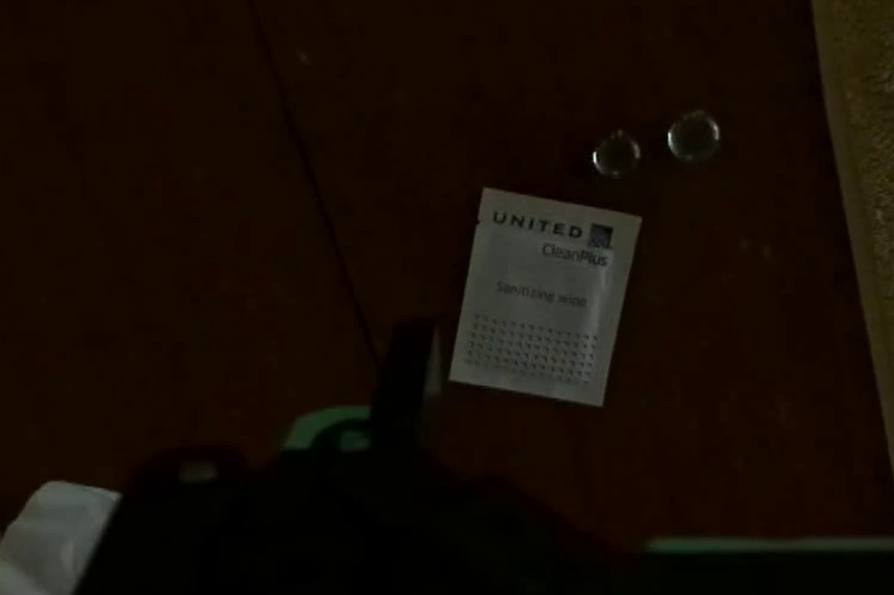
Could you check if the wipe packet at pixel (544, 298) is to the left or right of the napkin at pixel (37, 564) in this image? Answer: right
Using the wipe packet at pixel (544, 298) as the origin, is the napkin at pixel (37, 564) up or down along the image's vertical axis? Answer: down
Is the wipe packet at pixel (544, 298) broader than 40mm? (Y/N) Answer: Y
